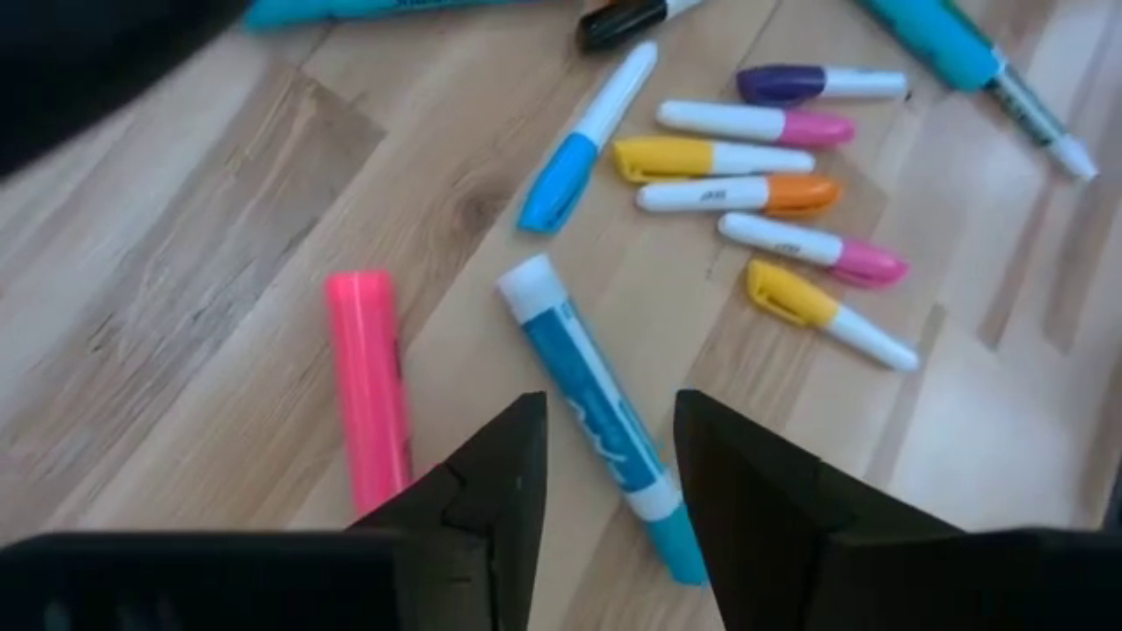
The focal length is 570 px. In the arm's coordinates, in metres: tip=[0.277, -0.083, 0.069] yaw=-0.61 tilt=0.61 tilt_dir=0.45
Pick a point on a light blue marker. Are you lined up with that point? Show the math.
Light blue marker: pixel (596, 421)
Going straight down, the gripper lands at: (517, 420)
Gap right in the picture: about 0.022 m
Gap up in the picture: about 0.000 m
Picture right, in the arm's axes = (cos(yaw), sin(yaw)) = (cos(-0.61), sin(-0.61)) = (0.820, -0.573)
Picture up, in the arm's axes = (-sin(yaw), cos(yaw)) = (0.573, 0.820)
Move = gap right * picture right + gap up * picture up = 0.022 * (0.820, -0.573) + 0.000 * (0.573, 0.820) = (0.018, -0.013) m
Target = tip + move = (0.277, -0.083) + (0.018, -0.013) = (0.295, -0.096) m
Length of the move = sqrt(0.018^2 + (-0.013)^2) = 0.022 m
Lined up (within 0.02 m)? 0.022 >= 0.02, so no
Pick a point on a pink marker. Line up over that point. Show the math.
Pink marker: pixel (365, 375)
Going straight down, the gripper lands at: (517, 420)
Gap right in the picture: about -0.047 m
Gap up in the picture: about 0.012 m
Picture right, in the arm's axes = (cos(yaw), sin(yaw)) = (cos(-0.61), sin(-0.61)) = (0.820, -0.573)
Picture up, in the arm's axes = (-sin(yaw), cos(yaw)) = (0.573, 0.820)
Move = gap right * picture right + gap up * picture up = -0.047 * (0.820, -0.573) + 0.012 * (0.573, 0.820) = (-0.032, 0.037) m
Target = tip + move = (0.277, -0.083) + (-0.032, 0.037) = (0.245, -0.046) m
Length of the move = sqrt((-0.032)^2 + 0.037^2) = 0.049 m
Lined up already (within 0.02 m)? 0.049 >= 0.02, so no
